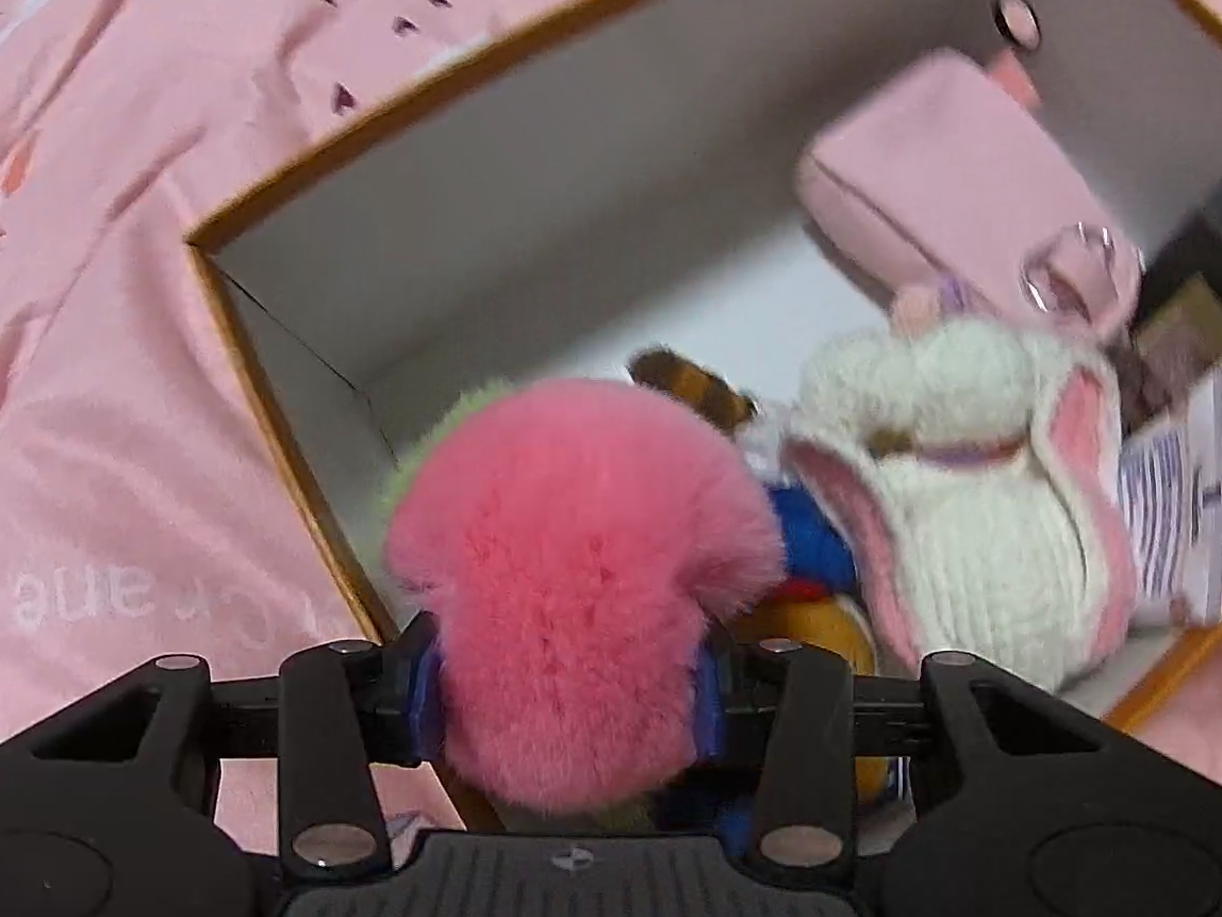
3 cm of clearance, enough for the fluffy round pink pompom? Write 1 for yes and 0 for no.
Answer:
0
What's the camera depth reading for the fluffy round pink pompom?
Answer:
Roughly 12 cm.
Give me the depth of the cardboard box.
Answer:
Roughly 26 cm.
